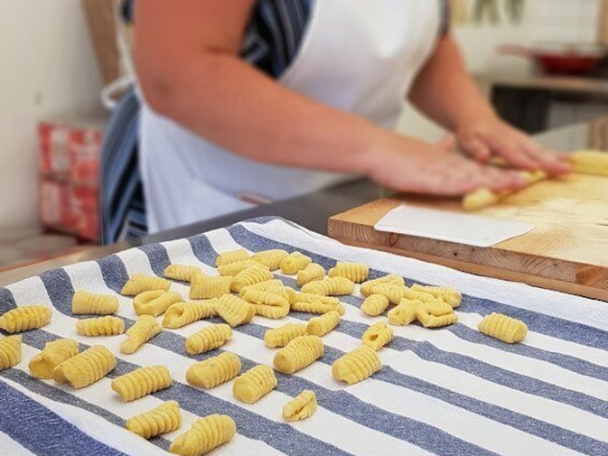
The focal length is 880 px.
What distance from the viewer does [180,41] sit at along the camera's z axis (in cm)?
107

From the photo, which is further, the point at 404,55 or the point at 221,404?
the point at 404,55

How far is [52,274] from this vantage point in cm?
71

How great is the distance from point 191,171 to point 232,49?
0.27 m

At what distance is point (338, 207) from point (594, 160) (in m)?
0.35

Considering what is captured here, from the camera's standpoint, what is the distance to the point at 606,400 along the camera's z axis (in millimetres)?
556

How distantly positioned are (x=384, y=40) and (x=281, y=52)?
18cm

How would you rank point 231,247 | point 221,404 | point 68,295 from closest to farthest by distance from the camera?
point 221,404 < point 68,295 < point 231,247

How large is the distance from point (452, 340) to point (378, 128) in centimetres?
50

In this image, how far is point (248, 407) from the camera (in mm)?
544

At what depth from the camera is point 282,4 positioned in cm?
120

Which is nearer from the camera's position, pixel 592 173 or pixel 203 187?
pixel 592 173

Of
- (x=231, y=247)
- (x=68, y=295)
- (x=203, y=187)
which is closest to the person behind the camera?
(x=68, y=295)

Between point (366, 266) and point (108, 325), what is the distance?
0.24m

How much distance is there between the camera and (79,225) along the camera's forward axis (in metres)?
1.90

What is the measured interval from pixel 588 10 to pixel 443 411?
3.00 m

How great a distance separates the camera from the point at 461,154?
135cm

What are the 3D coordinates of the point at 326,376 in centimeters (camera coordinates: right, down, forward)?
(2, 10, 59)

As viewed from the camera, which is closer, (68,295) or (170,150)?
(68,295)

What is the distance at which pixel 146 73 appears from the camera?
112 centimetres

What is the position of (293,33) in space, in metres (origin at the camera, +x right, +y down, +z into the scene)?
(-0.01, -0.27, 1.22)

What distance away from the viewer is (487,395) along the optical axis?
1.83ft

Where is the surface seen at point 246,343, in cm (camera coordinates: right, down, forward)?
(-4, 8, 64)
